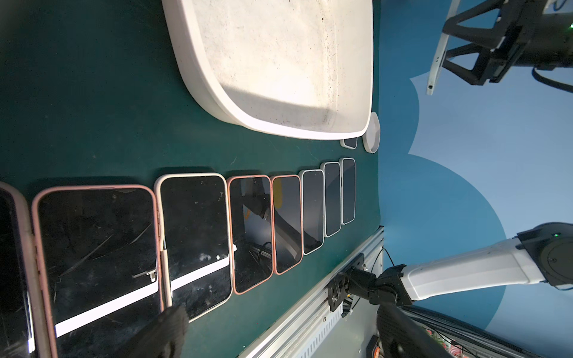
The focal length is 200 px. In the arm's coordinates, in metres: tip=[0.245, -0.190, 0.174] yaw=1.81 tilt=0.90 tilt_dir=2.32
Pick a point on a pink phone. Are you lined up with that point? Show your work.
Pink phone: at (249, 189)
Where the gripper would land, going straight down: (167, 237)
Gap right in the image ~ 0.102 m
Gap up in the image ~ 0.039 m
Image right, in the arm's axes = (cos(yaw), sin(yaw)) = (cos(1.81), sin(1.81)) = (-0.237, 0.972)
Image up, in the arm's axes = (-sin(yaw), cos(yaw)) = (-0.972, -0.237)
Move = gap right * image right + gap up * image up = 0.102 * (-0.237, 0.972) + 0.039 * (-0.972, -0.237) = (-0.062, 0.090) m
New position = tip + move = (0.245, -0.190) + (-0.062, 0.090) = (0.183, -0.100) m
Distance to move = sqrt((-0.062)**2 + 0.090**2) = 0.109 m
Lined up (within 0.02 m)? 0.109 >= 0.02, so no
